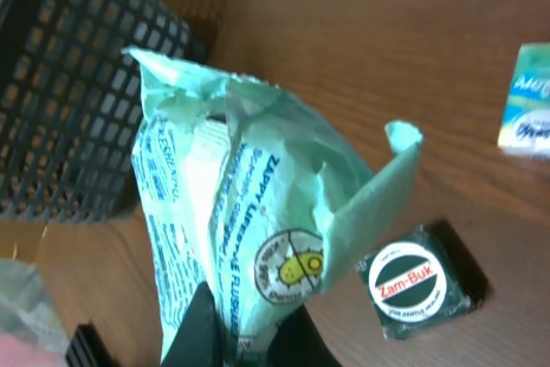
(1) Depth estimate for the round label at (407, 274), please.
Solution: Approximately 27.9 centimeters.
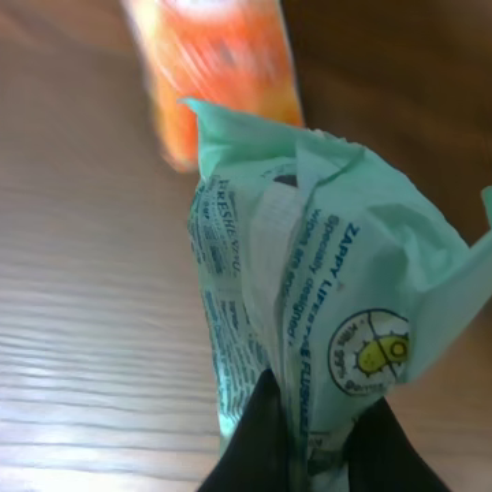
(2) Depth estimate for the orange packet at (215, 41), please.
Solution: Approximately 15.1 centimeters.
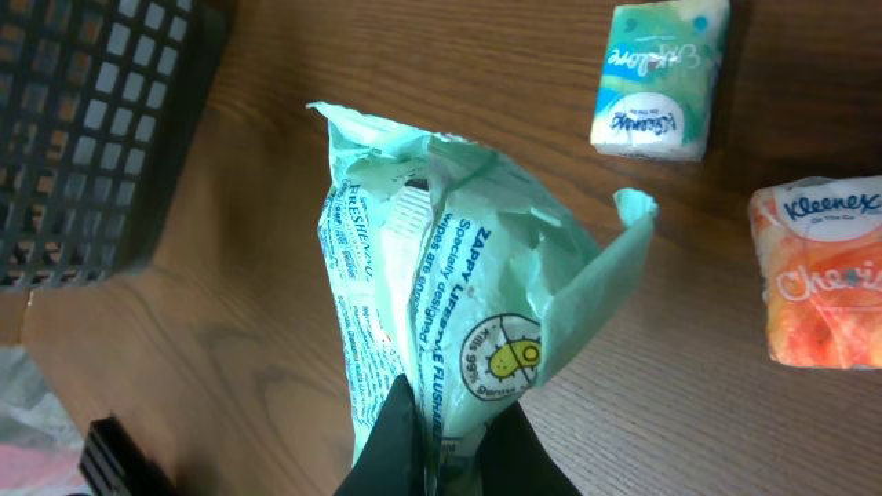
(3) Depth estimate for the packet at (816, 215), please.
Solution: Approximately 17.8 centimeters.
